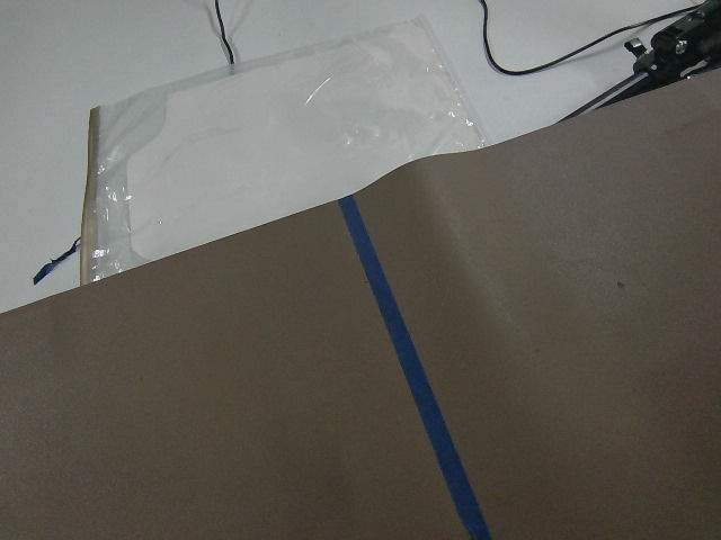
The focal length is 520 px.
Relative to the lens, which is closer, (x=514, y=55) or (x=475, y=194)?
(x=475, y=194)

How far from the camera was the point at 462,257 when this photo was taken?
30.3 centimetres

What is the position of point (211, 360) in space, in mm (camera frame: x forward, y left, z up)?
(295, 84, -49)

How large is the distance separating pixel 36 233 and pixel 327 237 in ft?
1.092

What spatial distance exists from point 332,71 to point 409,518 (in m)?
0.450

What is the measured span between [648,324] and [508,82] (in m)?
0.323

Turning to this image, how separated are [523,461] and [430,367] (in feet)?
0.206

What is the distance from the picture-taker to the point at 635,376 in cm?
25.9

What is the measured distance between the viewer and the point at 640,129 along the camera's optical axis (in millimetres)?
330

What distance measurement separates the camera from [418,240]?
0.312 metres

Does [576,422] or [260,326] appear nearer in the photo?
[576,422]

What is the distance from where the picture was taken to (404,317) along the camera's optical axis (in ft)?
0.952

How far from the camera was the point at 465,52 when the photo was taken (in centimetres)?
54.1

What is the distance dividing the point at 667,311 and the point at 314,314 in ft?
0.616

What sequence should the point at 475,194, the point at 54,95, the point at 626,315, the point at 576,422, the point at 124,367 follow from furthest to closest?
the point at 54,95 → the point at 475,194 → the point at 124,367 → the point at 626,315 → the point at 576,422

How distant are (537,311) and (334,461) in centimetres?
13.3

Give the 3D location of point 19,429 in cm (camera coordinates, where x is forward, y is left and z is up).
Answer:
(29.1, 19.1, -8.7)

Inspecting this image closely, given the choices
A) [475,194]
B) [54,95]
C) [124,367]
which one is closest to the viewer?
[124,367]

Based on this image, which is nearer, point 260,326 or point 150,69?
point 260,326

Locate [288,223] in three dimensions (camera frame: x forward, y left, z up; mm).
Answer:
(333, 46, 32)

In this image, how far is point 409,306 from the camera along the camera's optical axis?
29.3cm

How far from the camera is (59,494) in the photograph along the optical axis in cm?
27.1

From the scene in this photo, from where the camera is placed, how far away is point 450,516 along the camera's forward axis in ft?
0.789
